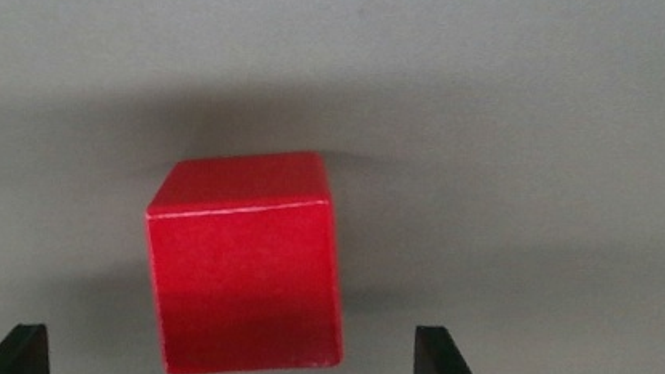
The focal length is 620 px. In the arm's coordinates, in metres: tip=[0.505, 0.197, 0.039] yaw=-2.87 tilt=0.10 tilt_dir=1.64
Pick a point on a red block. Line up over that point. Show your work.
Red block: pixel (241, 227)
Spot straight below the gripper: (233, 339)
Offset right in the image ≈ 0.003 m
Offset up in the image ≈ 0.032 m
Image right, in the arm's axes = (cos(yaw), sin(yaw)) = (cos(-2.87), sin(-2.87)) = (-0.963, -0.268)
Image up, in the arm's axes = (-sin(yaw), cos(yaw)) = (0.268, -0.963)
Move = offset right * image right + offset up * image up = 0.003 * (-0.963, -0.268) + 0.032 * (0.268, -0.963) = (0.006, -0.032) m
Goal = tip + move = (0.505, 0.197) + (0.006, -0.032) = (0.511, 0.165) m
Distance to move = sqrt(0.006^2 + (-0.032)^2) = 0.033 m
Lined up before the move (within 0.02 m)? 0.033 >= 0.02, so no
